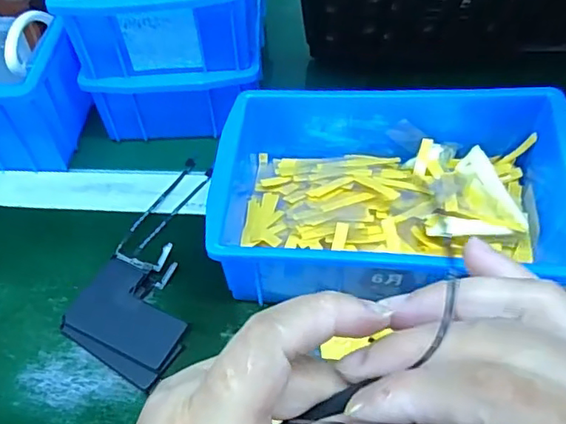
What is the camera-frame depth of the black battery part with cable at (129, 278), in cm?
37.3
